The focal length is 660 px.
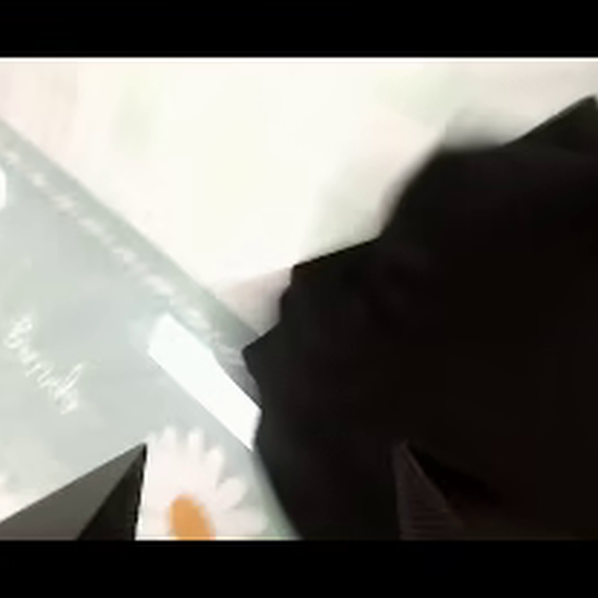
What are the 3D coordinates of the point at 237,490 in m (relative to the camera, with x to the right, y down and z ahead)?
(-0.033, 0.103, 0.349)

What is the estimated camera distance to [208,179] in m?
0.345

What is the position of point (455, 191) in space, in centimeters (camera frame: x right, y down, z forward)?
(5.8, -4.0, 25.2)

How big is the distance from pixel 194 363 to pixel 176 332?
0.022m

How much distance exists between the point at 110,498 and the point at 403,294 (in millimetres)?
151

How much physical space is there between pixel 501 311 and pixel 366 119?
0.097m

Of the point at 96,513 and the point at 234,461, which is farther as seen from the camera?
the point at 234,461

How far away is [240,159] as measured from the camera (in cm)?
32.9

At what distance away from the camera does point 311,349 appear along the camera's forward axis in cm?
30.2

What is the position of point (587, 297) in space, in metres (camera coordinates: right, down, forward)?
(0.096, 0.000, 0.226)

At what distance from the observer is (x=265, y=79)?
31.3 centimetres

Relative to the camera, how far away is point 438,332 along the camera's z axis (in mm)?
262

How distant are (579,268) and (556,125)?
4.9 cm

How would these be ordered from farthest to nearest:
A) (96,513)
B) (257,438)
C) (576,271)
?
1. (257,438)
2. (576,271)
3. (96,513)

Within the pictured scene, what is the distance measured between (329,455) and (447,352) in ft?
0.270

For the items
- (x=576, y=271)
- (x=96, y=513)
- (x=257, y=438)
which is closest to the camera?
(x=96, y=513)

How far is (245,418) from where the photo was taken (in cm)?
34.1

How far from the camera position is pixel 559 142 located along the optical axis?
0.751 ft

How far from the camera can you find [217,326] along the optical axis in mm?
350

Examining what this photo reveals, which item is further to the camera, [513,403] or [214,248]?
[214,248]

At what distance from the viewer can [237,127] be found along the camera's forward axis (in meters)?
0.328
